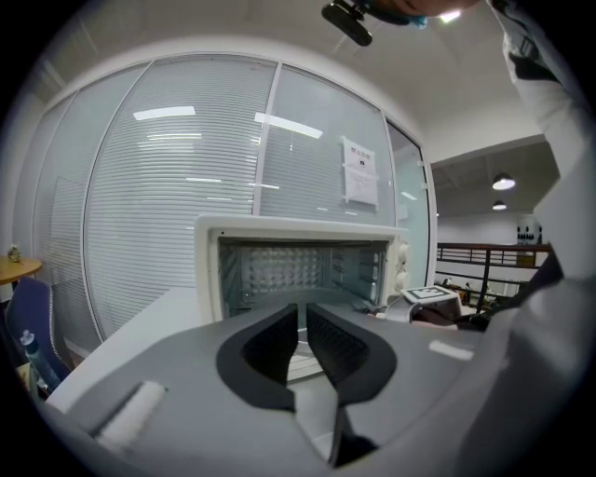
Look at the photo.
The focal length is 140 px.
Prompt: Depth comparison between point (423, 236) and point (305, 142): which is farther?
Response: Point (423, 236) is farther.

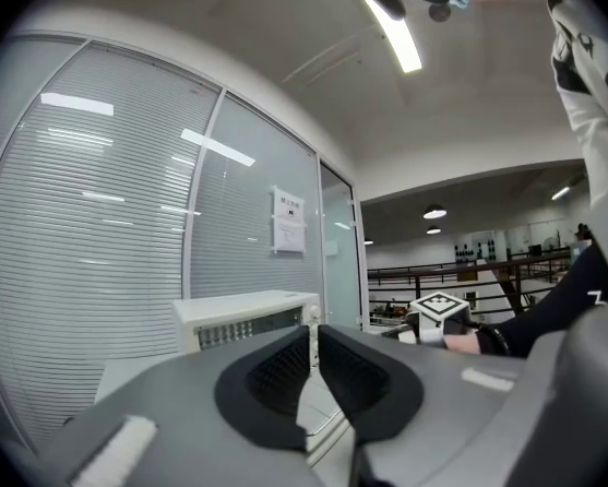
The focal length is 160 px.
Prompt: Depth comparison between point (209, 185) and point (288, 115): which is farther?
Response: Point (288, 115) is farther.

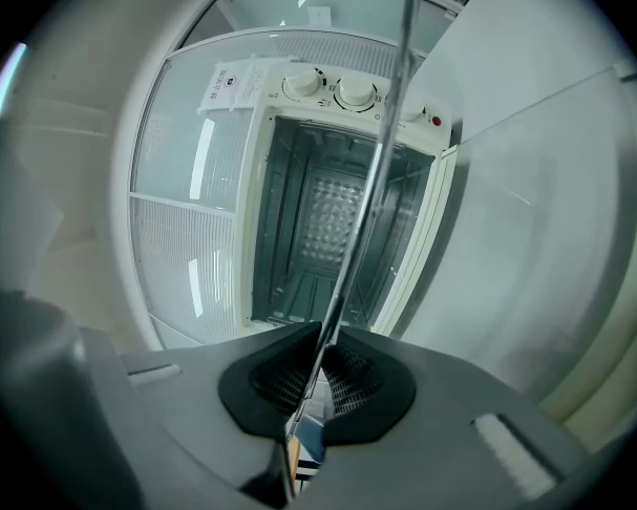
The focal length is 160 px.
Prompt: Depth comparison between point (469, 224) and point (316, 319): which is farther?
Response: Point (316, 319) is farther.

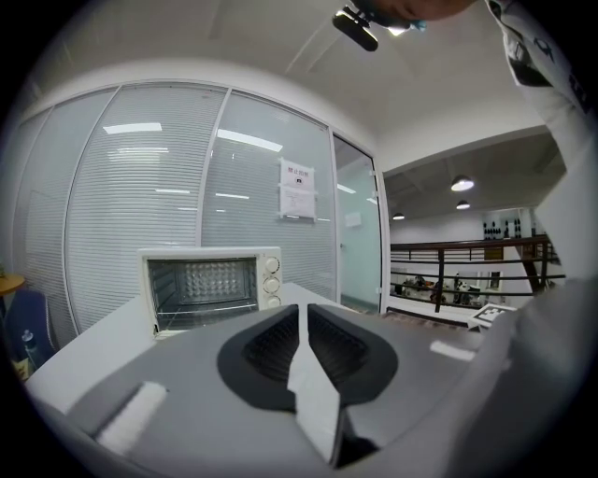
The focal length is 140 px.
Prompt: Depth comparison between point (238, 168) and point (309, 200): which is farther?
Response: Point (309, 200) is farther.

